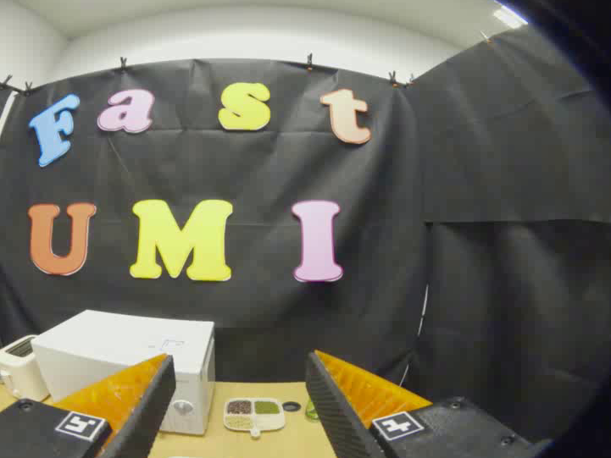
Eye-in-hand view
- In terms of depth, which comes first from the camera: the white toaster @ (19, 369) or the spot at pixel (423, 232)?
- the white toaster @ (19, 369)
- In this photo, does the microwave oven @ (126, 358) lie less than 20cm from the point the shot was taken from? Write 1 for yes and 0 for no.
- 0
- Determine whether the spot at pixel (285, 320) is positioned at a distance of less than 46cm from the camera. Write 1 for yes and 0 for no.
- 0
